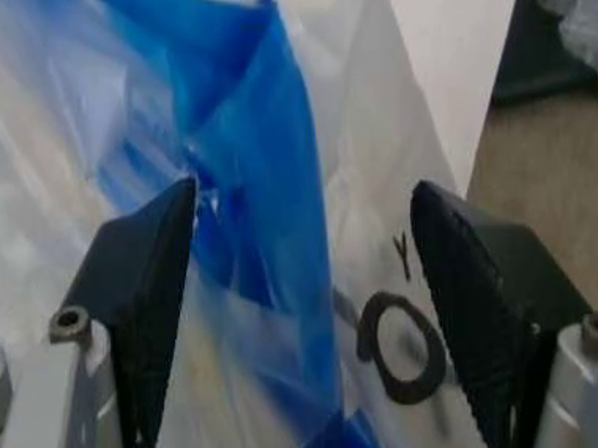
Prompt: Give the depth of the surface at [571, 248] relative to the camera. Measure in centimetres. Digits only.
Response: 74.5

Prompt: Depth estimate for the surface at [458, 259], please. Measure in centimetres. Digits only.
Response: 12.0

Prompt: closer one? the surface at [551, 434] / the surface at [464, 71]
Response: surface at [551, 434]

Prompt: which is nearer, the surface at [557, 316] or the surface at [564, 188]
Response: surface at [557, 316]

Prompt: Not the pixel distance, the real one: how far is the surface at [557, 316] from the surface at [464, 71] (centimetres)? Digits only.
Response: 47.5

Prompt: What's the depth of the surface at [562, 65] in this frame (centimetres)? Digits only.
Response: 87.1

